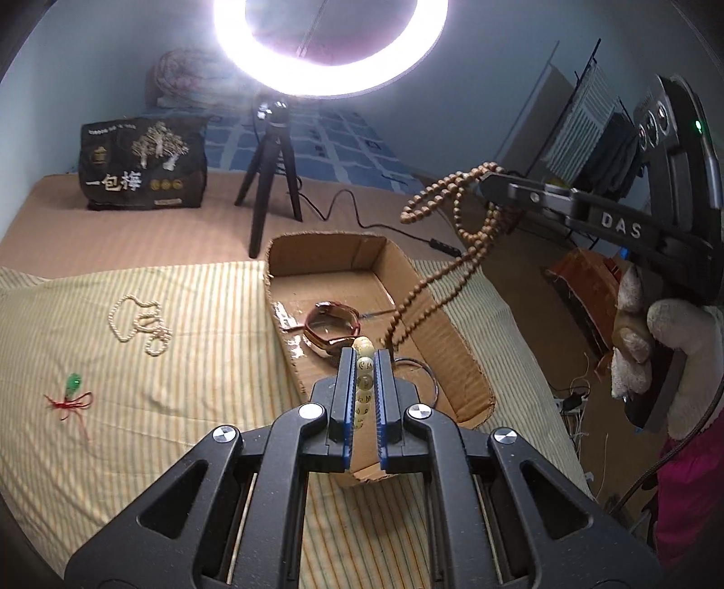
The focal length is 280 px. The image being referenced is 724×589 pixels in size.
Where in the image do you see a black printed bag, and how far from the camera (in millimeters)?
[143, 166], 291 millimeters

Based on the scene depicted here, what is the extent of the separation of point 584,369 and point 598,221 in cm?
139.5

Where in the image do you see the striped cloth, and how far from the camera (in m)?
(159, 399), 0.188 m

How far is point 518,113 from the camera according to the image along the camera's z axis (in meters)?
1.534

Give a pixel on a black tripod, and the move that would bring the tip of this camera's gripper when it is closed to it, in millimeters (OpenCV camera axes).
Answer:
(267,180), offset (-122, -170, 194)

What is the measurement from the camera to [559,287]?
1.391 m

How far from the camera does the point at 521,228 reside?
73.51 inches

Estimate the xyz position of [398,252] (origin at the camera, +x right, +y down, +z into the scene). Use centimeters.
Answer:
(4.6, -4.4, 35.7)

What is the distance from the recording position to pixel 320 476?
0.655 ft

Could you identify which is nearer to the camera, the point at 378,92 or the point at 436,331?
the point at 436,331

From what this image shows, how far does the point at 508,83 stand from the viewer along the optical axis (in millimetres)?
1342

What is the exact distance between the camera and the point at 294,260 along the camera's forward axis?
327 mm

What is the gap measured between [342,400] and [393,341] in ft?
0.803

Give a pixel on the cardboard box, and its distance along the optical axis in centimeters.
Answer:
(457, 349), 28.8 centimeters

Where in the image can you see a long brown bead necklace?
[439,276]

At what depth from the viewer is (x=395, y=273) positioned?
1.191 ft

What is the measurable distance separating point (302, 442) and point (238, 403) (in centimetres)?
18.9

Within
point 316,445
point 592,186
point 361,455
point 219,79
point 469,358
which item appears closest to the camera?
point 316,445

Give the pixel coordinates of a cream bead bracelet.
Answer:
(363, 378)

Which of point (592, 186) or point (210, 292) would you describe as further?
point (592, 186)

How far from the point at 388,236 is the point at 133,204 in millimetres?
448

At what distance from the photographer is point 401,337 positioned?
33.2 cm

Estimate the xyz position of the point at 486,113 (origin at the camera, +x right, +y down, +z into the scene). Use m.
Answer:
(0.857, -1.198, 1.526)
